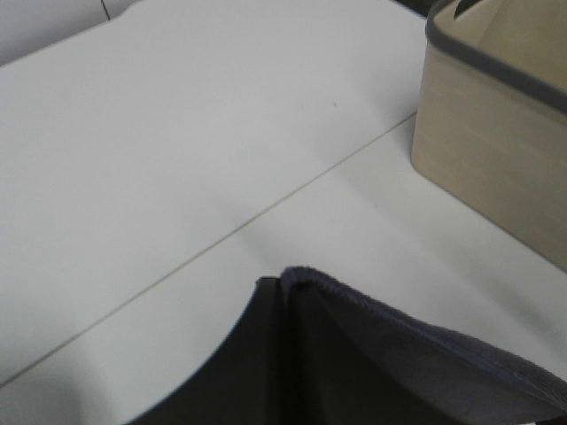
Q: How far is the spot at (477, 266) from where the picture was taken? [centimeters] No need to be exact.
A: 51
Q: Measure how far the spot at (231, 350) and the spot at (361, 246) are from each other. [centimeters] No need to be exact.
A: 47
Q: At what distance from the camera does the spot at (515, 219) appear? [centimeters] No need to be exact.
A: 51
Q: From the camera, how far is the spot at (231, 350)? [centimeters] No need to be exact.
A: 8
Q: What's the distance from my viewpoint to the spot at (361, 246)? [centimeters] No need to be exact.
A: 54
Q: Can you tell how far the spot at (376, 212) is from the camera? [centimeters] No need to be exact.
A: 57
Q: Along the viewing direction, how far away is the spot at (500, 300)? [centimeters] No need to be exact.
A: 49
